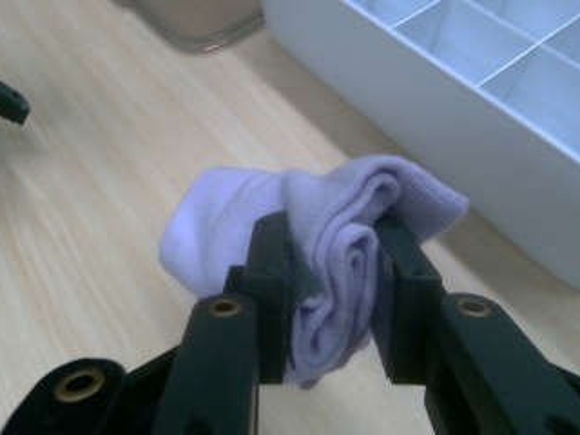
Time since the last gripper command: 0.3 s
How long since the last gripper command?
It has been 0.3 seconds since the last gripper command.

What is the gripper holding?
A folded lavender sock

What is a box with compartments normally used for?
It is used to store and sort small items.

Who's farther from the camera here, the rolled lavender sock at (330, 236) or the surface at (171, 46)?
The surface at (171, 46).

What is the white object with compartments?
A divided storage box

